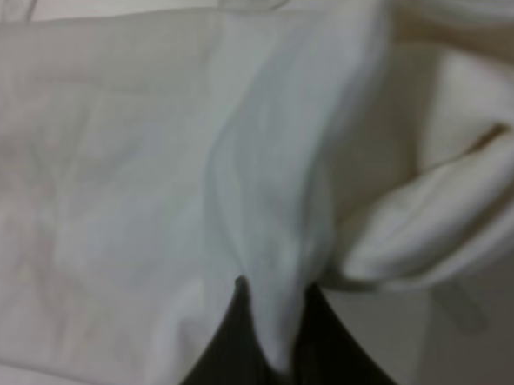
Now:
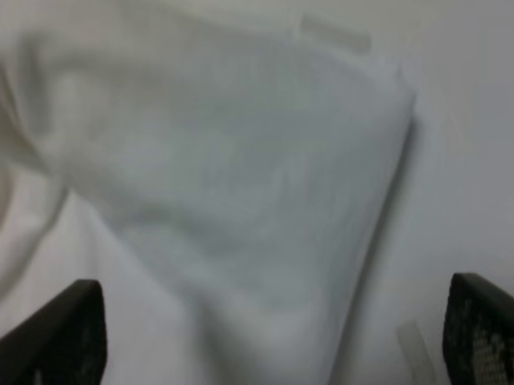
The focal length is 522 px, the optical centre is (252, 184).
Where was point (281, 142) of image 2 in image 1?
[216, 107]
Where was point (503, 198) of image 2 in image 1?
[457, 81]
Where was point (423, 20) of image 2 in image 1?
out of view
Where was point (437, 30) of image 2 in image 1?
out of view
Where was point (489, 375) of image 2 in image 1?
on the gripper
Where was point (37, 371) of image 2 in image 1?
on the gripper
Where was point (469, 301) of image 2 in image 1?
on the gripper
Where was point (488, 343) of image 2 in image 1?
on the gripper
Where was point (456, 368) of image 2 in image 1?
on the gripper
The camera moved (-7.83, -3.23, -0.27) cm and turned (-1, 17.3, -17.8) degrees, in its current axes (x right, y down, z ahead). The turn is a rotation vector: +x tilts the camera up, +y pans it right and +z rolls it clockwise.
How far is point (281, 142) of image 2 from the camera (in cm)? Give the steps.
Same point in image 1: (216, 107)
Lens distortion: small
With the camera's turn undone = (216, 107) rotated by (1, -17.3, 17.8) degrees = (81, 59)
Disparity in x = 81 - 281 = -200 px
Pixels from centre = 81 - 252 = -171 px
Depth = (focal length * move right - pixels from centre * move ahead) / disparity = (522 * (-7.83) - (-171) * (-0.27)) / (-200) = (-4087.26 - 46.17) / (-200) = -4133.43 / (-200) = 20.7 cm
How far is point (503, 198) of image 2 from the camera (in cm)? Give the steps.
Same point in image 1: (457, 81)
Lens distortion: small
With the camera's turn undone = (457, 81) rotated by (1, -17.3, 17.8) degrees = (313, 119)
Disparity in x = 313 - 503 = -190 px
Pixels from centre = 313 - 252 = 61 px
Depth = (focal length * move right - pixels from centre * move ahead) / disparity = (522 * (-7.83) - 61 * (-0.27)) / (-190) = (-4087.26 - (-16.47)) / (-190) = -4070.79 / (-190) = 21.4 cm
